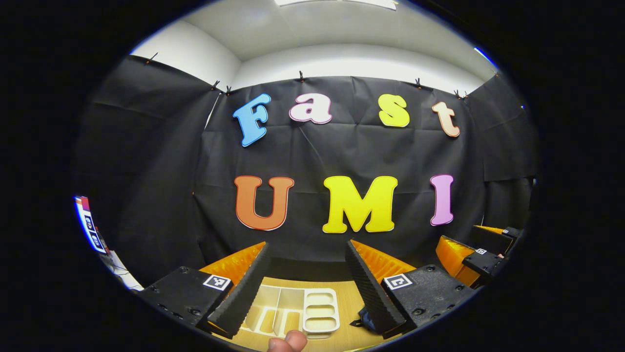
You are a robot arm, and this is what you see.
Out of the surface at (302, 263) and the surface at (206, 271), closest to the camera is the surface at (206, 271).
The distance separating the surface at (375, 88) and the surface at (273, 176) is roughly 31 inches.
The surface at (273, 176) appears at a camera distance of 26 inches.
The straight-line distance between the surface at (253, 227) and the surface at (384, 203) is 23 inches.
